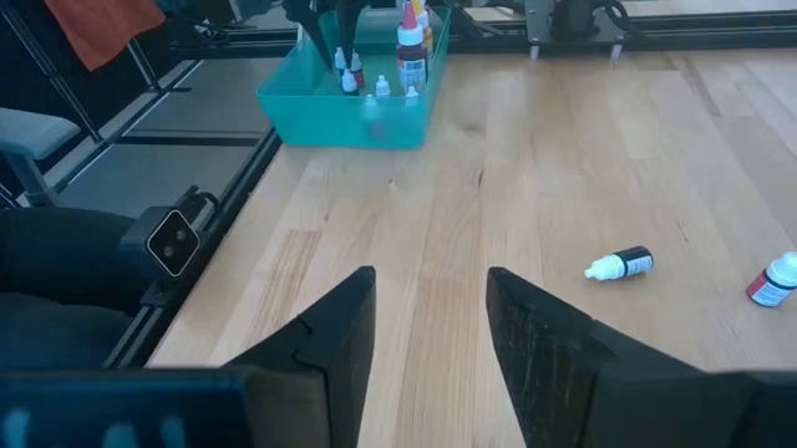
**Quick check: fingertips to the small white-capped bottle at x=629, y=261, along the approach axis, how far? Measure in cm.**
16.9

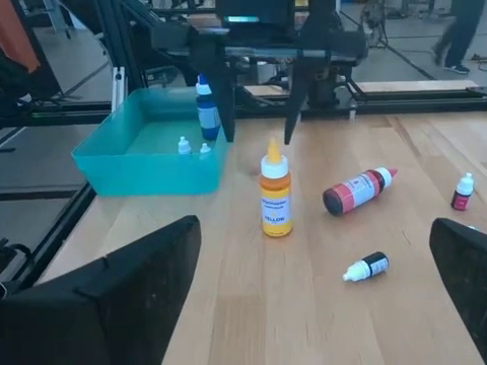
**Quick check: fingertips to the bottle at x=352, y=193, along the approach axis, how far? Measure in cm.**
27.1

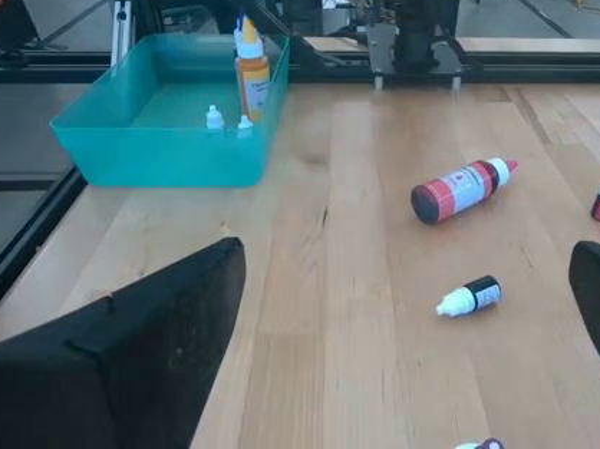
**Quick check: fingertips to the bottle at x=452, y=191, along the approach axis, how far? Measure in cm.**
27.5

